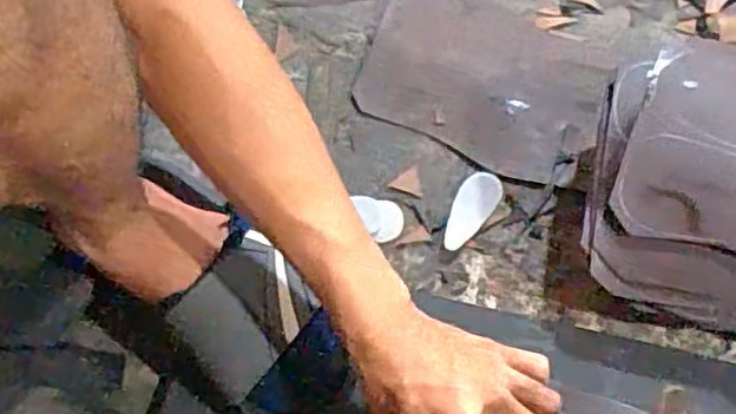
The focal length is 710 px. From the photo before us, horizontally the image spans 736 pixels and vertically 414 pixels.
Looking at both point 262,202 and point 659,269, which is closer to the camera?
point 262,202

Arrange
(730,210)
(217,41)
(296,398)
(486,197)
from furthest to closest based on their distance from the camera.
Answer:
(486,197) > (296,398) > (730,210) > (217,41)

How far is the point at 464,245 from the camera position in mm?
564

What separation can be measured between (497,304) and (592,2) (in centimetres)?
32.2

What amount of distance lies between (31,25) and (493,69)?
1.517ft

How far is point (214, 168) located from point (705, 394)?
373 millimetres

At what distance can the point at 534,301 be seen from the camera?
543 mm

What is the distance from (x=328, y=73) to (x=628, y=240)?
299 mm

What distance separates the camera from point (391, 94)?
617 millimetres

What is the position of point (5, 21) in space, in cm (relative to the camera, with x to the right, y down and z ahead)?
(-9.0, -4.7, 19.4)

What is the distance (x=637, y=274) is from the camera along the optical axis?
47.8cm

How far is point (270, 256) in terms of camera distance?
0.518 meters

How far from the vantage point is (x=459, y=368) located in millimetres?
432

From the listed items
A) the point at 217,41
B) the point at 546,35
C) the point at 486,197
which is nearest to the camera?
the point at 217,41

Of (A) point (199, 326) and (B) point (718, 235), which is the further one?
(A) point (199, 326)

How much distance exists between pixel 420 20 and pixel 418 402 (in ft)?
1.213

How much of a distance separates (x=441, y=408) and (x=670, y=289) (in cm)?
18.7

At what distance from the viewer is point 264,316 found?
1.679ft

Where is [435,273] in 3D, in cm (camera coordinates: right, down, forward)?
(5.5, 5.3, 56.1)

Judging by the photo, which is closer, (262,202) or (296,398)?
(262,202)

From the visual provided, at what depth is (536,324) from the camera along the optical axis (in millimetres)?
531

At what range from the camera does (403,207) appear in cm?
58.2

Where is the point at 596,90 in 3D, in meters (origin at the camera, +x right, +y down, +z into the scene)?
(0.195, -0.100, 0.583)
